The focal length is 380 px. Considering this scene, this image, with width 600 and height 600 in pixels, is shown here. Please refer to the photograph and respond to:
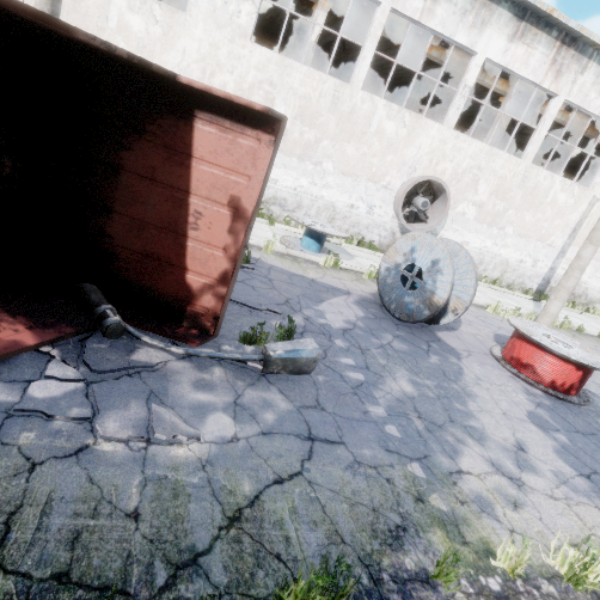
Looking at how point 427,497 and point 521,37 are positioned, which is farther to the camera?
point 521,37

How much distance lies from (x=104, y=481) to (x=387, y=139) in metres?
14.0

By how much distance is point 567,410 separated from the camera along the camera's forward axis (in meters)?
7.80

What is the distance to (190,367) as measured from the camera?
15.6ft

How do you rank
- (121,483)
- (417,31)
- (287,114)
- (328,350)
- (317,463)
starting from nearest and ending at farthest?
(121,483)
(317,463)
(328,350)
(287,114)
(417,31)

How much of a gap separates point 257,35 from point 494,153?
20640mm

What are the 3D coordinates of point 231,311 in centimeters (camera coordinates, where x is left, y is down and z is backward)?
(119, 17, -648)

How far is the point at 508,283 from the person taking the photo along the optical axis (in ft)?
60.8

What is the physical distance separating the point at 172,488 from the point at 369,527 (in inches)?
70.6

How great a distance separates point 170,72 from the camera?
374 cm

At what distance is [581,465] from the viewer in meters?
6.08

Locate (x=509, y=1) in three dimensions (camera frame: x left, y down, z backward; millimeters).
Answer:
(-7282, -10420, -12845)

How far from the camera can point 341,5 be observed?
1404cm

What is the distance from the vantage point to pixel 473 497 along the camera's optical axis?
4544 mm

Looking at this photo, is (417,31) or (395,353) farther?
(417,31)

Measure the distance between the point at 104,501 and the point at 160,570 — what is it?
664 mm

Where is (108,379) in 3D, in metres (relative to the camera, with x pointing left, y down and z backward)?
(2.05, 0.83, -4.05)

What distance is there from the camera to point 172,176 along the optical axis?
4521 millimetres

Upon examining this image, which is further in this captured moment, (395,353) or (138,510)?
(395,353)

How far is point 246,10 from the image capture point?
1104cm

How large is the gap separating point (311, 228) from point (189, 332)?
6704 millimetres

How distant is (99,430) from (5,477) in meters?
0.74

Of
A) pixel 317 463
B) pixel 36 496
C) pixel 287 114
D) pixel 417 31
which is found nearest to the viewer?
pixel 36 496
